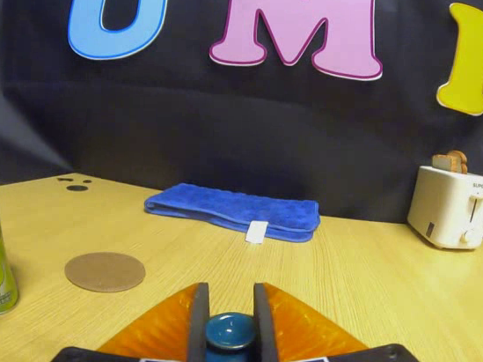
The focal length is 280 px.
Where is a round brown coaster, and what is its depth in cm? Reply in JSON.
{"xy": [105, 271], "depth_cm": 29.9}
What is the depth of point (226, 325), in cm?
10.2
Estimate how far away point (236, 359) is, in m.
0.086
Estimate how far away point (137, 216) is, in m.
0.549
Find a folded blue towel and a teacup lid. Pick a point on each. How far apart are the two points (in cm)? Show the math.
Folded blue towel: at (235, 209), depth ≈ 61.7 cm
Teacup lid: at (229, 334), depth ≈ 9.6 cm
Difference across the image ≈ 3.3 cm
Depth difference = 61.7 - 9.6 = 52.1 cm
Total distance = √(difference across the image² + depth difference²) = √(3.3² + 52.1²) = 52.2 cm
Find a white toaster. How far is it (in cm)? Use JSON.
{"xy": [450, 207], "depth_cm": 42.5}
